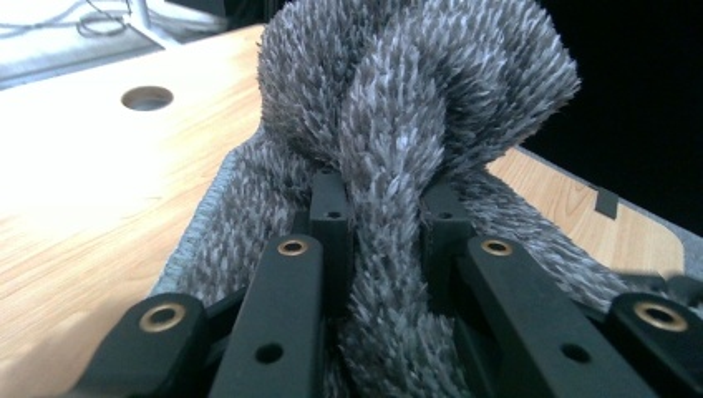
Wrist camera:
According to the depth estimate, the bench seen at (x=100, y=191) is 28.3 cm from the camera.
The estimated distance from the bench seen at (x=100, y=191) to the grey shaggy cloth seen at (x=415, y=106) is 29.0 cm.
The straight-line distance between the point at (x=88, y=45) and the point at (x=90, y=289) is 177.2 cm.
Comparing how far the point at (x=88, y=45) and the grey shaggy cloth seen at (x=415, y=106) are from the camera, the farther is the point at (x=88, y=45).
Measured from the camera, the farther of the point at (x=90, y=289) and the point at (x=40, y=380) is the point at (x=90, y=289).
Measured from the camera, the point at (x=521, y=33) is 9.5 cm away.
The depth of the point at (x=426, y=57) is 9.0 cm.
